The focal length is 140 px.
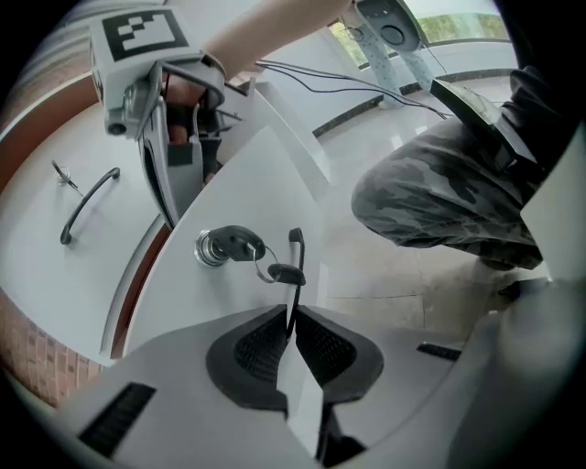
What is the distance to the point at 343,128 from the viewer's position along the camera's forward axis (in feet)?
3.811

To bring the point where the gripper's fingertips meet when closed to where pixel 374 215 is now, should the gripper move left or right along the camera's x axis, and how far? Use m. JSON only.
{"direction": "right", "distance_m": 0.116}

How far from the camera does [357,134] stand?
36.61 inches

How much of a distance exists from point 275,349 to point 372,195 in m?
0.215

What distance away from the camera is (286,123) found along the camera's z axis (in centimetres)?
54.4

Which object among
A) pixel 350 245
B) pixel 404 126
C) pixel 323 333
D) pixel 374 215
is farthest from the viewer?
pixel 404 126

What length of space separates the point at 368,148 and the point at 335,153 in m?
0.279

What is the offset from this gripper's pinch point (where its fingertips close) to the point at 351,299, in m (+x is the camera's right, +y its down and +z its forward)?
(0.172, 0.142, 0.280)

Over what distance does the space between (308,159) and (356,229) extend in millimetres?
444

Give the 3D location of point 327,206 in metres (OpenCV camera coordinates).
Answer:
(0.176, -0.150, 0.687)

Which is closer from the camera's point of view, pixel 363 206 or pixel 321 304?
pixel 363 206

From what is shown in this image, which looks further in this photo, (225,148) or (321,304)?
(225,148)

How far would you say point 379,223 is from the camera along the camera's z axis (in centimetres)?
19.1

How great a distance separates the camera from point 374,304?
0.341 m

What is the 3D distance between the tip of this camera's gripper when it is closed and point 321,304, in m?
0.352

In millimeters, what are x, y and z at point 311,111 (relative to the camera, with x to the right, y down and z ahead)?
(211, -1384, 1228)

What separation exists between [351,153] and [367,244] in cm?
71.6

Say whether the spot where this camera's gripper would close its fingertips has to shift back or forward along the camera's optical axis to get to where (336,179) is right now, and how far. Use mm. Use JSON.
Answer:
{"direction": "forward", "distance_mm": 658}

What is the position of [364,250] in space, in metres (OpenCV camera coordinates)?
(0.247, 0.050, 0.445)

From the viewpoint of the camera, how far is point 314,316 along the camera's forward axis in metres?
0.084

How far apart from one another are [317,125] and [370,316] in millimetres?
1822

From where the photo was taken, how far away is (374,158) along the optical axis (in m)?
0.656

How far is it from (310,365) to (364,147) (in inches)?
42.66

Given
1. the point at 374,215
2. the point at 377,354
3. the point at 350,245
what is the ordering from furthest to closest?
the point at 350,245 > the point at 374,215 > the point at 377,354

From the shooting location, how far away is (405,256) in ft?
1.140

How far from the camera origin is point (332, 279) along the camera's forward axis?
1.514 feet
